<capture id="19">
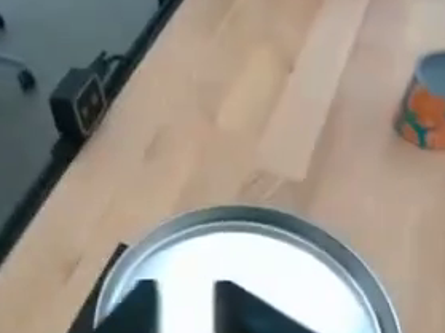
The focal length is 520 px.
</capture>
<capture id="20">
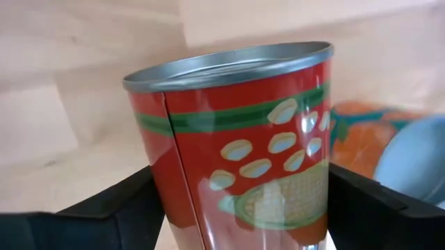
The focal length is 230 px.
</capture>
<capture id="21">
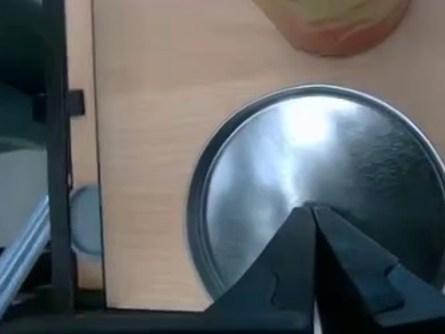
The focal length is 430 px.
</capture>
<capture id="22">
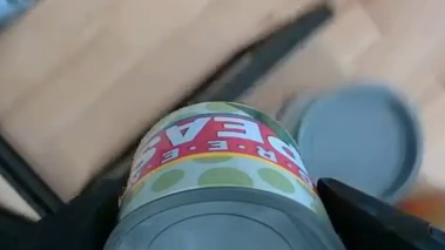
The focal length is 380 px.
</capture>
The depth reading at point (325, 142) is 19 cm.
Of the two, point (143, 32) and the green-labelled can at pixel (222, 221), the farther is point (143, 32).
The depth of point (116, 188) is 10 cm.
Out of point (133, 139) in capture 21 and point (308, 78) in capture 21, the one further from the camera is point (133, 139) in capture 21.
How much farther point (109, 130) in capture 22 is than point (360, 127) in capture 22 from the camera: 17 cm.
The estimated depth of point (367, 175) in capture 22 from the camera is 19 cm.
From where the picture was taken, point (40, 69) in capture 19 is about 178 cm away.
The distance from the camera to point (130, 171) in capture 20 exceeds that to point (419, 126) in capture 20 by 3 cm.
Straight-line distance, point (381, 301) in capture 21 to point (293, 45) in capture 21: 16 cm.
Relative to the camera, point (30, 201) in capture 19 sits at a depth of 42 cm.
